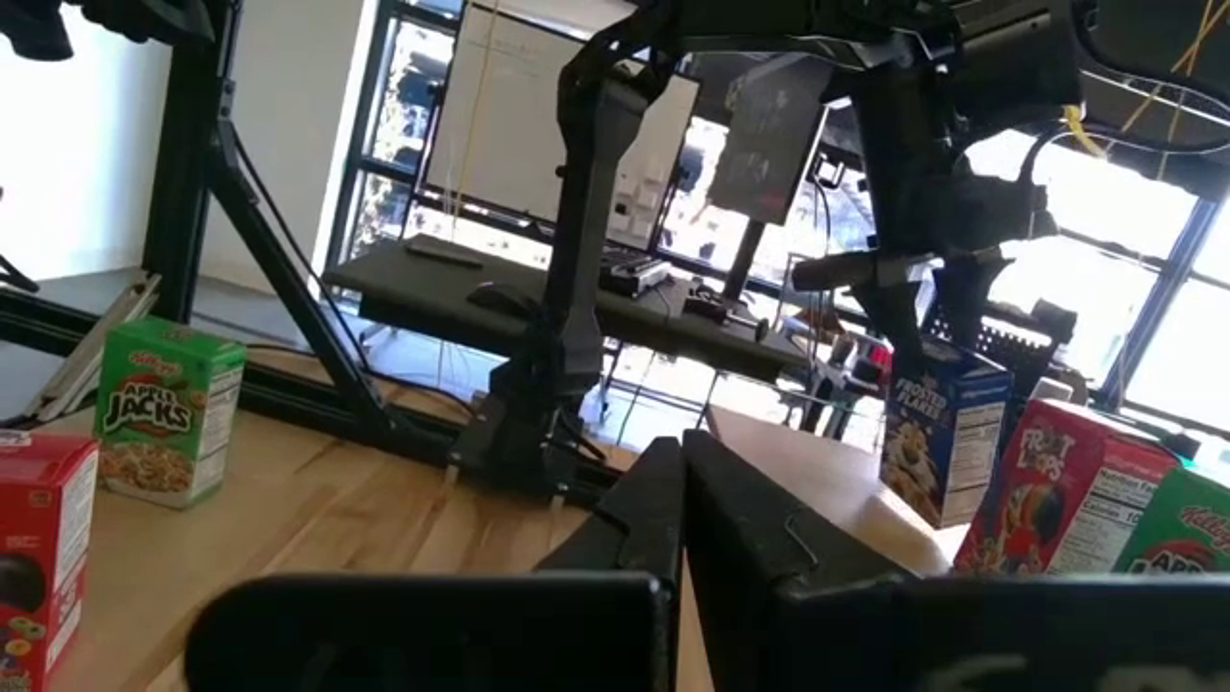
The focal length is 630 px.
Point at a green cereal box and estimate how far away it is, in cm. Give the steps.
Position in the image: (173, 368)
Edges: (147, 498), (180, 324)
Size in the image = √((180 - 147)² + (498 - 324)²) = 177 px
Actual size ≈ 12.7 cm
Depth = focal length × actual size / size in the image = 630 × 12.7 / 177 = 45.2 cm
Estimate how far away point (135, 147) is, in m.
2.952
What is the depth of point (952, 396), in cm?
43.2
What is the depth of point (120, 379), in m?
0.424
